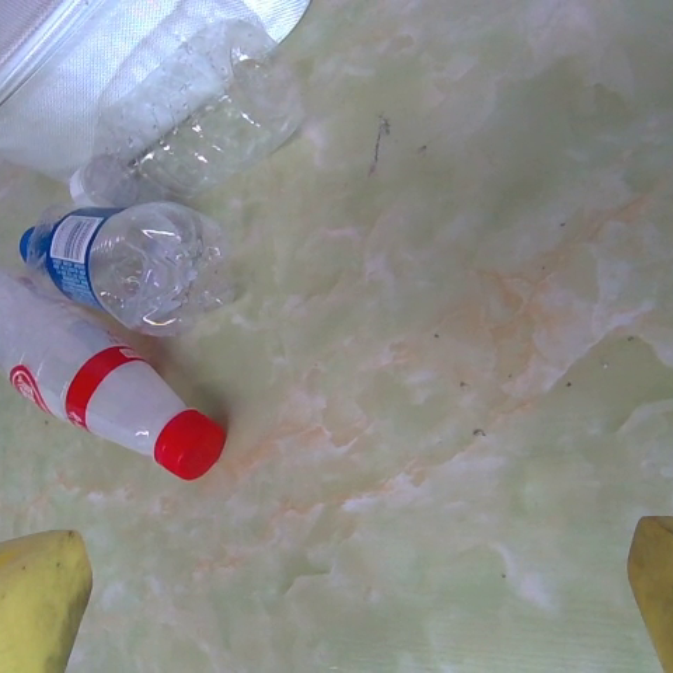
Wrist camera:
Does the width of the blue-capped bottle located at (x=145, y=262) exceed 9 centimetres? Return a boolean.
False

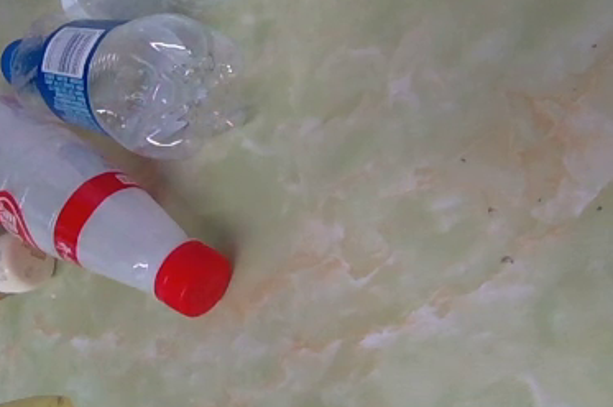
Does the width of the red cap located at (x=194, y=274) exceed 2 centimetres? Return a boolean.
True

